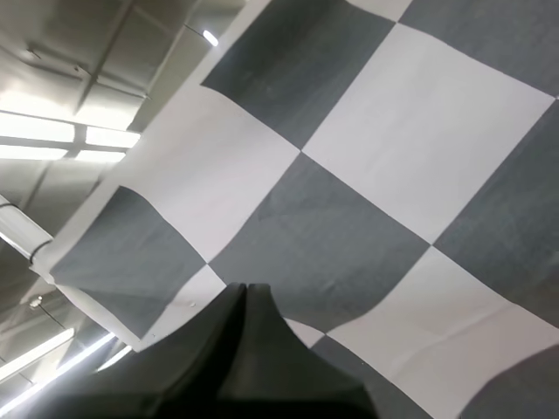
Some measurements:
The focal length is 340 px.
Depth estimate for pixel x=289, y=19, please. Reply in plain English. Its depth is about 36.3 centimeters.
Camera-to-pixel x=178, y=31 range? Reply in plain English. About 253.3 centimeters.
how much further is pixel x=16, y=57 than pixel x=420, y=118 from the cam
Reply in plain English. The gap is 136.2 centimeters.
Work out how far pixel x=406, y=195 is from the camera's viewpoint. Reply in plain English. Maybe 31.2 centimeters.
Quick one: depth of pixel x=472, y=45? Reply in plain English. Depth: 30.1 centimeters.
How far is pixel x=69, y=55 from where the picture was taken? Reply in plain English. About 190.0 centimeters.
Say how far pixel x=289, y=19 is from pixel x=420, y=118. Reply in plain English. 17.7 centimeters
